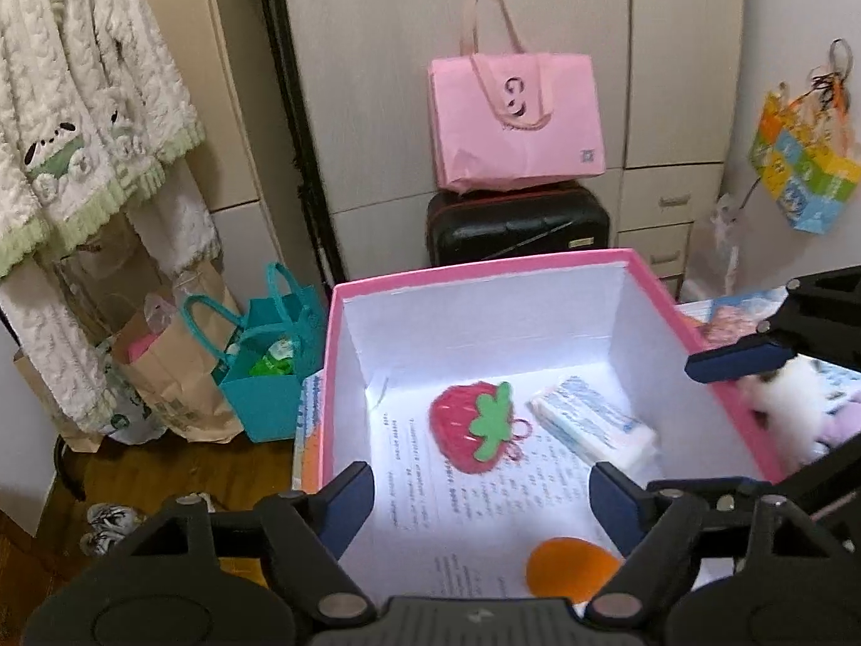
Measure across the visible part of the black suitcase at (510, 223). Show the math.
True size ≈ 36.1 cm
Edges: (426, 230), (608, 215)
Size in the image = √((608 - 426)² + (230 - 215)²) = 183 px
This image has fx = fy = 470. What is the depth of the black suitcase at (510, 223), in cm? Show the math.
Depth = focal length · true size / size in the image = 470 · 36.1 / 183 = 92.7 cm
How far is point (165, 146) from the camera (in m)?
0.689
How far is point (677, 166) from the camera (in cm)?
108.3
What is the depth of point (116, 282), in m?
0.961
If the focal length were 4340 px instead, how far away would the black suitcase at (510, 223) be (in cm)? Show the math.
Depth = focal length · true size / size in the image = 4340 · 36.1 / 183 = 856.1 cm
